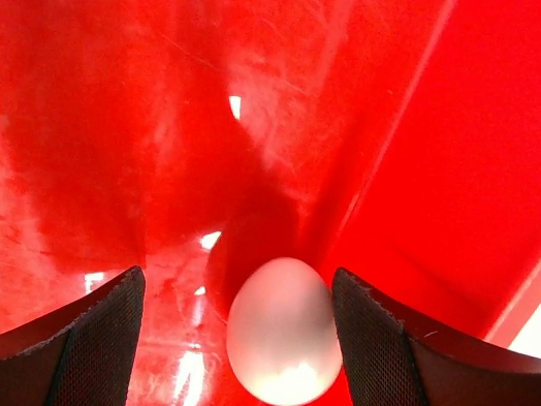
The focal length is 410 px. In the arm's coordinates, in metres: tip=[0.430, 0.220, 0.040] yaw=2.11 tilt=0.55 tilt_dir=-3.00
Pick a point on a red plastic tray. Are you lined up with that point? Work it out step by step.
Red plastic tray: at (58, 133)
Spot straight below the gripper: (223, 271)
Offset right in the picture ≈ -0.055 m
Offset up in the picture ≈ 0.058 m
Picture right, in the arm's axes = (cos(yaw), sin(yaw)) = (cos(2.11), sin(2.11)) = (-0.513, 0.858)
Picture up, in the arm's axes = (-sin(yaw), cos(yaw)) = (-0.858, -0.513)
Move = offset right × picture right + offset up × picture up = -0.055 × (-0.513, 0.858) + 0.058 × (-0.858, -0.513) = (-0.022, -0.077) m
Target = tip + move = (0.430, 0.220) + (-0.022, -0.077) = (0.408, 0.143) m
Length of the move = √((-0.022)² + (-0.077)²) = 0.080 m
Lined up (within 0.02 m)? 0.080 ≥ 0.02, so no
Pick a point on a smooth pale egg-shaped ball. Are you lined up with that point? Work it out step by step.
Smooth pale egg-shaped ball: at (282, 332)
Spot straight below the gripper: (223, 271)
Offset right in the picture ≈ 0.014 m
Offset up in the picture ≈ -0.010 m
Picture right, in the arm's axes = (cos(yaw), sin(yaw)) = (cos(2.11), sin(2.11)) = (-0.513, 0.858)
Picture up, in the arm's axes = (-sin(yaw), cos(yaw)) = (-0.858, -0.513)
Move = offset right × picture right + offset up × picture up = 0.014 × (-0.513, 0.858) + (-0.010) × (-0.858, -0.513) = (0.001, 0.017) m
Target = tip + move = (0.430, 0.220) + (0.001, 0.017) = (0.431, 0.237) m
Length of the move = √(0.001² + 0.017²) = 0.017 m
Lined up (within 0.02 m)? 0.017 < 0.02, so yes
